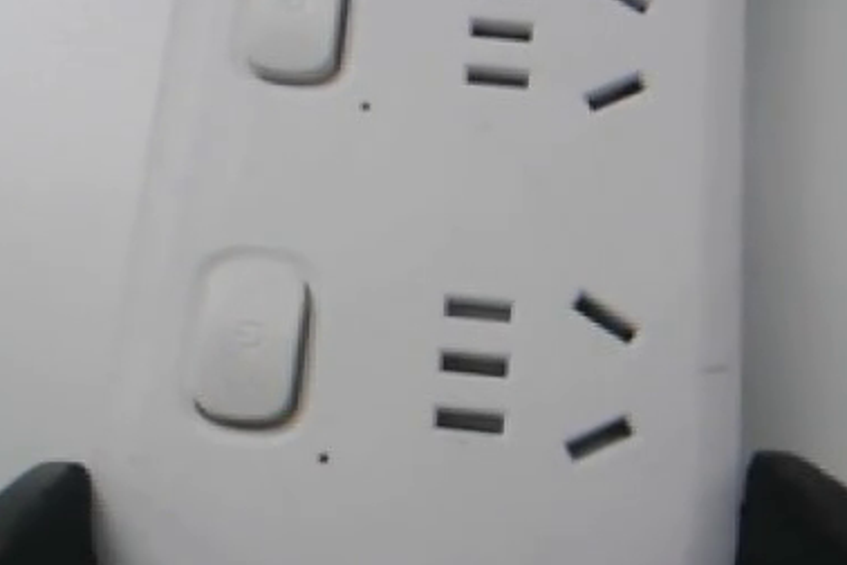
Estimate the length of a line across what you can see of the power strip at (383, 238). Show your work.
Real span ~ 6.0 cm
Edge pixels: (138, 236), (738, 243)
Apparent span = sqrt((738 - 138)**2 + (243 - 236)**2) = 600 px
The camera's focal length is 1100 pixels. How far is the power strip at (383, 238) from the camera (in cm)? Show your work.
Distance = focal length * real span / apparent span = 1100 * 6.0 / 600 = 11.0 cm
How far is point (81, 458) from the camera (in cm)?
14.3
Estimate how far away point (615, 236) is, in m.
0.11
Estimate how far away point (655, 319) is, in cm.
10.7
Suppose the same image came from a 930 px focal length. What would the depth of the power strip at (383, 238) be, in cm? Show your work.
Distance = focal length * real span / apparent span = 930 * 6.0 / 600 = 9.3 cm
